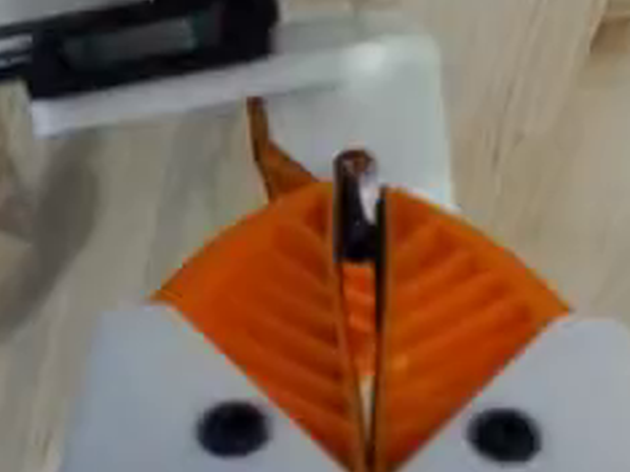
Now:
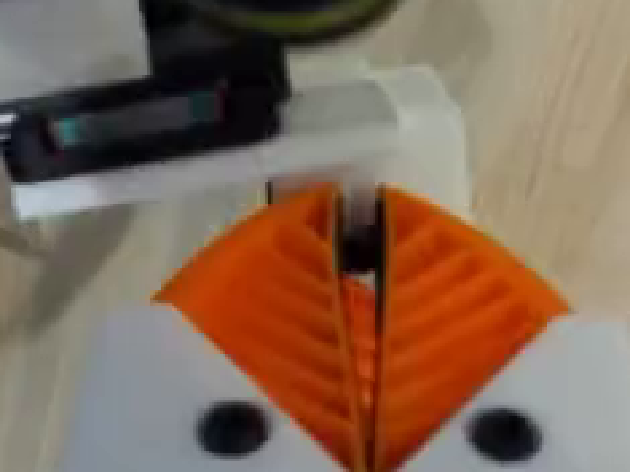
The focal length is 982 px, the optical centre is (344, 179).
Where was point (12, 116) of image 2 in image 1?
[30, 37]
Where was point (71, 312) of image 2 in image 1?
[59, 292]
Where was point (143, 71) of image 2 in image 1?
out of view
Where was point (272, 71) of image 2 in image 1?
out of view
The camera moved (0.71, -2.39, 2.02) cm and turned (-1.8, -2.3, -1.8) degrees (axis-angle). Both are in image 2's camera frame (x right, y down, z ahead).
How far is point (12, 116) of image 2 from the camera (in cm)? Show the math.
Match in image 1: (30, 37)
Lens distortion: small
Corrected for the turn = (30, 37) rotated by (1.8, 2.3, 1.8) degrees = (76, -2)
Shift in y = -2 − 116 = -118 px
Pixels from centre = -2 − 179 = -181 px
Depth = (focal length × move down − pixels from centre × move ahead) / shift = (982 × (-2.39) − (-181) × 2.02) / (-118) = (-2346.98 − (-365.62)) / (-118) = -1981.36 / (-118) = 16.8 cm
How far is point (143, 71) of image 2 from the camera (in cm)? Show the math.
Match in image 1: out of view, so can't triangulate
Estimated depth ≈ 16.4 cm
